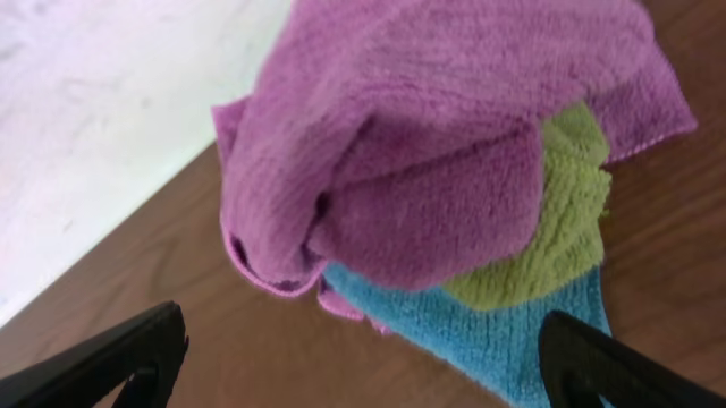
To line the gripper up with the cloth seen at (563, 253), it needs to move 2.6 inches to the right.
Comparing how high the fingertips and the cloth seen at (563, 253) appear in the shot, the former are lower.
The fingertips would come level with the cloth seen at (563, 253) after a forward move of 1.2 inches.
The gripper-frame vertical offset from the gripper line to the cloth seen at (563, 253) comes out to 0.2 inches up.
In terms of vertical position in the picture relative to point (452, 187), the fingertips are further down.
